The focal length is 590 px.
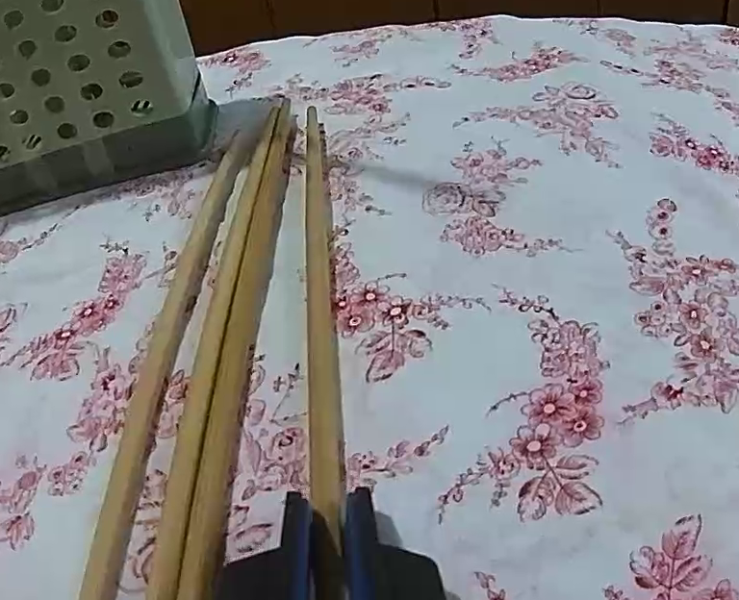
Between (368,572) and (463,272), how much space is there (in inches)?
4.31

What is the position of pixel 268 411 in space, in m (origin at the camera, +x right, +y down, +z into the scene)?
(-0.026, 0.029, 0.152)

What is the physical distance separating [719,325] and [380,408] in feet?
0.34

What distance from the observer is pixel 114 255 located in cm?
20.8

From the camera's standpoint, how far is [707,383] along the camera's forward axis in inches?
5.60

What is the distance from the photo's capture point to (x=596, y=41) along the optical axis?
0.31m

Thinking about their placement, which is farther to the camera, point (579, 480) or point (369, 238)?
point (369, 238)

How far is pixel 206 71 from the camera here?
1.038 feet

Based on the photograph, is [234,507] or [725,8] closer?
[234,507]

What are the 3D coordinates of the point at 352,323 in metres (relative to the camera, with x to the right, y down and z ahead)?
(-0.005, 0.007, 0.171)

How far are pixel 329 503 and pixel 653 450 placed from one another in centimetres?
8.0

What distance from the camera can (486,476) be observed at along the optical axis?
0.13m

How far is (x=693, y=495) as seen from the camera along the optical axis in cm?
12.1

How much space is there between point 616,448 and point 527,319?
0.152ft

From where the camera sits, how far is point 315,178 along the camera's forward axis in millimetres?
220

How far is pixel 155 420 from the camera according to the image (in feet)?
0.50

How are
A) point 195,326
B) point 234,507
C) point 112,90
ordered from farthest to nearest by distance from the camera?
point 112,90 > point 195,326 > point 234,507

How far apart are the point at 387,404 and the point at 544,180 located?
0.371 feet

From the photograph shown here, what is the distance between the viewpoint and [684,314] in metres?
0.16

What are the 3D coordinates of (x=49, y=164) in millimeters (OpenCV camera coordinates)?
(-142, -65, 235)

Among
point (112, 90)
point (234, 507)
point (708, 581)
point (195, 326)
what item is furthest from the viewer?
point (112, 90)

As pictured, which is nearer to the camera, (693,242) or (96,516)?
(96,516)

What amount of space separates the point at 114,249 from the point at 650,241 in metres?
0.19
